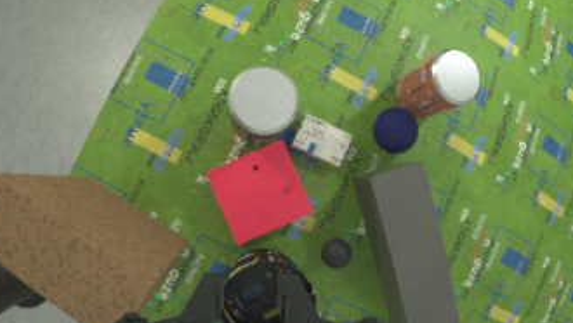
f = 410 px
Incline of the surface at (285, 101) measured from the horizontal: 1°
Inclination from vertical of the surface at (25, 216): 90°
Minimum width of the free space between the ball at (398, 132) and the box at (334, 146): 2.6 centimeters
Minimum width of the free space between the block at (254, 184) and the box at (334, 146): 1.1 centimeters
